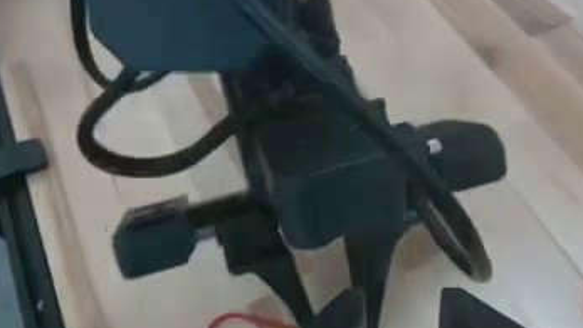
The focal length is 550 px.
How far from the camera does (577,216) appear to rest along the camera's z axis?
31.1cm

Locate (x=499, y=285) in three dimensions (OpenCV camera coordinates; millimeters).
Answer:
(118, 68, 294)

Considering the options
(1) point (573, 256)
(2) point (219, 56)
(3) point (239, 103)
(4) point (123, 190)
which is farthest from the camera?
(4) point (123, 190)

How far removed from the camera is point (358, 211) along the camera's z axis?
195 mm

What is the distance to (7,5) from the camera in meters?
0.49

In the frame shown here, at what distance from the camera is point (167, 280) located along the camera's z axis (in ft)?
1.07

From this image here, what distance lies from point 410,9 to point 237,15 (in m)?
0.30

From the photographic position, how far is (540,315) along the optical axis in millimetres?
281

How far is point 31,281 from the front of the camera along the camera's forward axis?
341 mm

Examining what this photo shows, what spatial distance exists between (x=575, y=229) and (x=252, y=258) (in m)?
0.19

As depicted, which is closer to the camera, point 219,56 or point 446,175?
point 219,56

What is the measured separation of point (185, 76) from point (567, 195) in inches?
10.90

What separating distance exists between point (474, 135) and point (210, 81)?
0.22 meters

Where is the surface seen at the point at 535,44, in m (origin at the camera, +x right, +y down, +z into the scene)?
(0.178, -0.087, 0.392)

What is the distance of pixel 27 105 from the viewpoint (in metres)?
0.42

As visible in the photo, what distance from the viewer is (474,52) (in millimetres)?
394

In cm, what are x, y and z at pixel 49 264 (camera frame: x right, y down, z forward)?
(-14.5, 6.2, 34.5)

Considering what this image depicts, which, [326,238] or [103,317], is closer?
[326,238]

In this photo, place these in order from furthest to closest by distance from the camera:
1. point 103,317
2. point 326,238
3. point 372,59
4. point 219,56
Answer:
point 372,59
point 103,317
point 326,238
point 219,56

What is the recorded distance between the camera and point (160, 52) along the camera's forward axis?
6.43 inches

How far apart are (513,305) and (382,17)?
0.24m

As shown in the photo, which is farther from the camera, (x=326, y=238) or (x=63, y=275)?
(x=63, y=275)

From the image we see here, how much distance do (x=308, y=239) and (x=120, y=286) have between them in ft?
0.59
